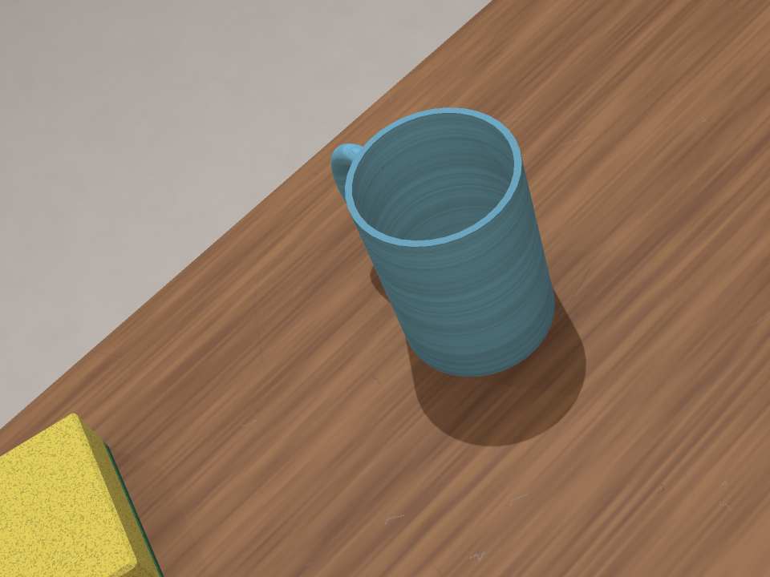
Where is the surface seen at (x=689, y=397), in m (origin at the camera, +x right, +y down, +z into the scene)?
(0.130, 0.046, 0.468)

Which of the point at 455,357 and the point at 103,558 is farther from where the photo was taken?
the point at 455,357

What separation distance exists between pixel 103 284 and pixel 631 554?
1397mm

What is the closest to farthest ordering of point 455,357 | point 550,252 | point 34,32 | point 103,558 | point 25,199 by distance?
point 103,558 < point 455,357 < point 550,252 < point 25,199 < point 34,32

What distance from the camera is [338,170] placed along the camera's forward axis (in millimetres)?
500

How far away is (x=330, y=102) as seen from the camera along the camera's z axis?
71.87 inches

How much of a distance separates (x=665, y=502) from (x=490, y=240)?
0.424 ft

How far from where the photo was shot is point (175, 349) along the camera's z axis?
0.556 m

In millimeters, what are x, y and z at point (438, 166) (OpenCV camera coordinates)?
(24, -55, 489)

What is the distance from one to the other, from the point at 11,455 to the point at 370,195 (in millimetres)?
203

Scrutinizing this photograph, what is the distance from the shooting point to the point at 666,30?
596mm

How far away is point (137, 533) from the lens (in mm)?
483

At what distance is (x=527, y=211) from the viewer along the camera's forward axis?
0.447 m

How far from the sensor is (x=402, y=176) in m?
0.486

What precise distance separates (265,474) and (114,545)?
76 millimetres

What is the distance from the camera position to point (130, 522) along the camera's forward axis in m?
0.481

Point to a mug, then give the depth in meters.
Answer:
(467, 275), 0.440 meters

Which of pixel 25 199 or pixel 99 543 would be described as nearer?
pixel 99 543
